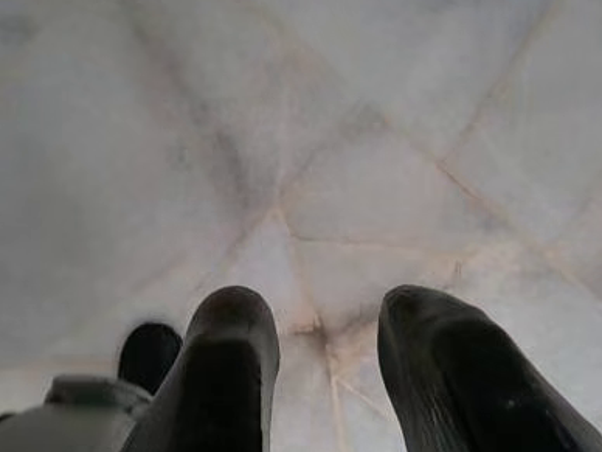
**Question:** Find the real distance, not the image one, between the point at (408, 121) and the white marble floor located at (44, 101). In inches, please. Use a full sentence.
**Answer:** The straight-line distance between the point at (408, 121) and the white marble floor located at (44, 101) is 15.5 in.

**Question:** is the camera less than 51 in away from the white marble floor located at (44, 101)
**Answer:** yes

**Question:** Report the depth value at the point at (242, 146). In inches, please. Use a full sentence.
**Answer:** From where the picture was taken, the point at (242, 146) is about 26.7 in away.

